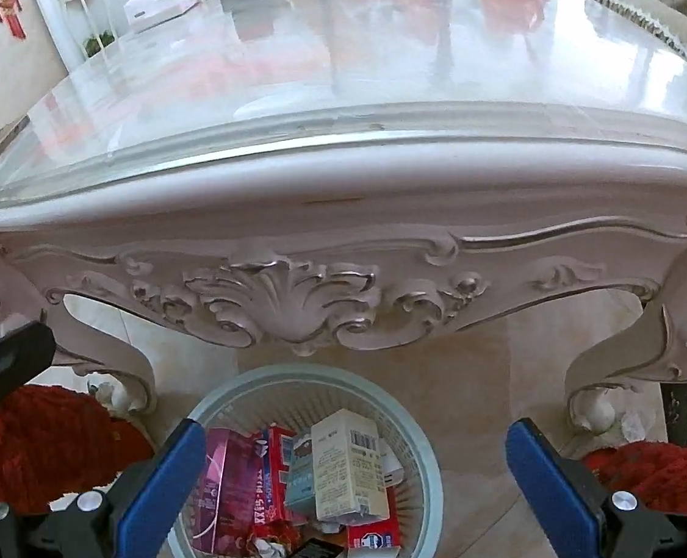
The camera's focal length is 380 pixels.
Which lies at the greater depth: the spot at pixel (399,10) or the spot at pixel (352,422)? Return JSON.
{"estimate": "spot at pixel (352,422)"}
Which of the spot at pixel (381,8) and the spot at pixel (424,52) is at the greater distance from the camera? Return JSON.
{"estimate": "spot at pixel (381,8)"}
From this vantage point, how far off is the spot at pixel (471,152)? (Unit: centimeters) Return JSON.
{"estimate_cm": 11.5}
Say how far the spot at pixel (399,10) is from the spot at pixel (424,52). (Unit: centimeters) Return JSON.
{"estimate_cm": 11.2}
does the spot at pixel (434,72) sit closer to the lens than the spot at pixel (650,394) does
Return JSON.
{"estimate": true}
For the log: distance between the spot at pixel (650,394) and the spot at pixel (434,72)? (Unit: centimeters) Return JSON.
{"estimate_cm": 62.0}
